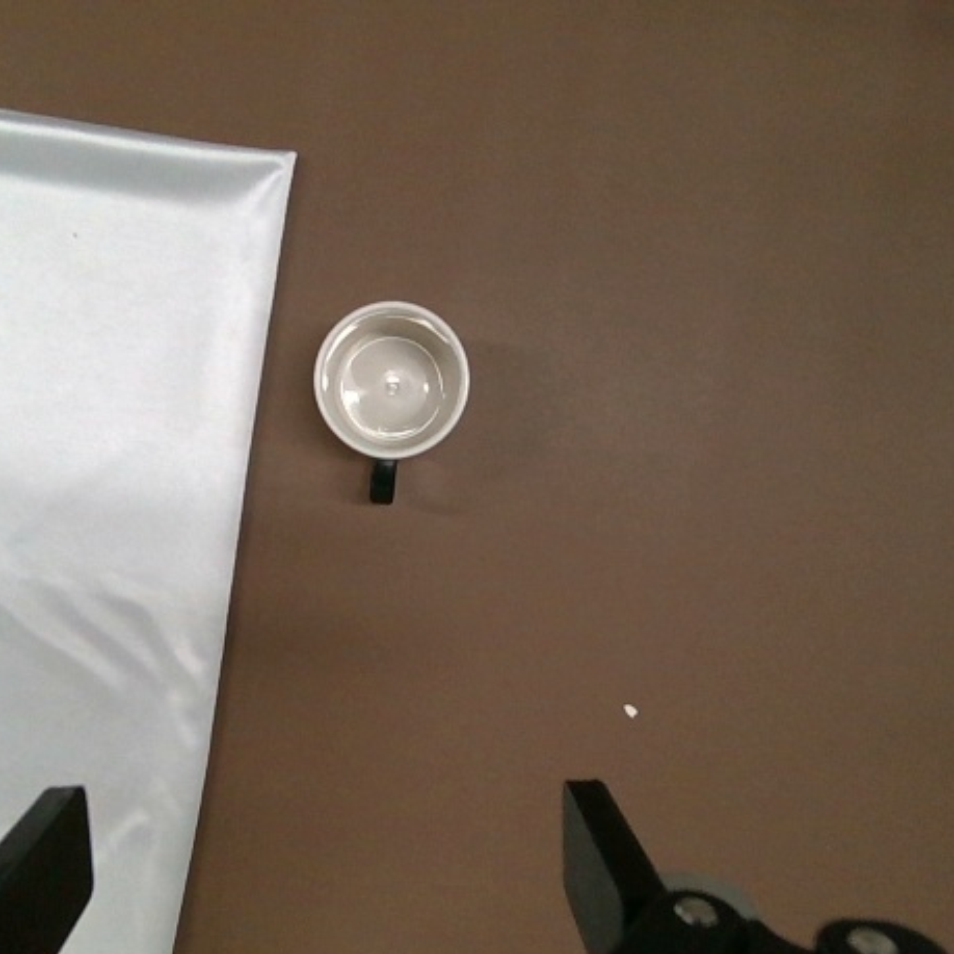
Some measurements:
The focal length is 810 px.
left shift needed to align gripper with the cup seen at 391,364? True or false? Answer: false
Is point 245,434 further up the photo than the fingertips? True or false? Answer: true
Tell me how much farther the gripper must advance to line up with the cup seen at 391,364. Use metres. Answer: 0.422 m
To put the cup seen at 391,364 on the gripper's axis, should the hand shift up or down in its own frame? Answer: up
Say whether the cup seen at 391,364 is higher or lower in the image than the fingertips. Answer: higher
